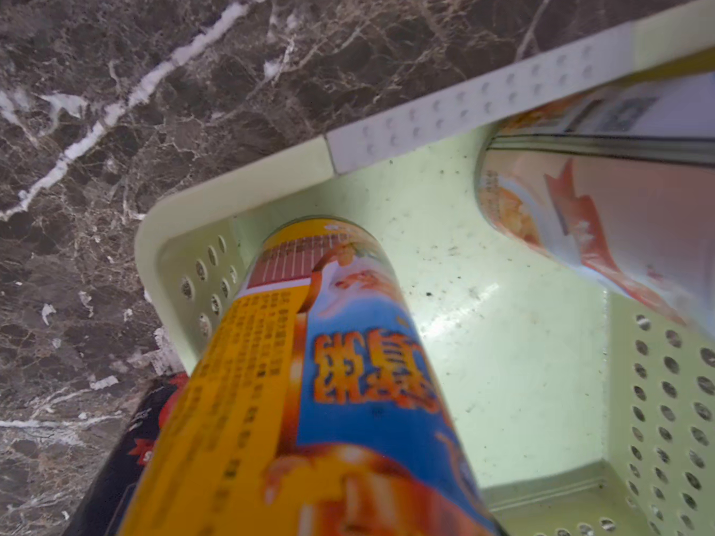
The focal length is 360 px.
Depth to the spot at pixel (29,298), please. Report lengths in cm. It's 17.4cm away.
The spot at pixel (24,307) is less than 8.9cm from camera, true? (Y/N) N.
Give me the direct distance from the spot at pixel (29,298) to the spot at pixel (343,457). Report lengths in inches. They're about 8.4in apart.
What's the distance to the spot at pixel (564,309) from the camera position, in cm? 21.9cm, roughly.
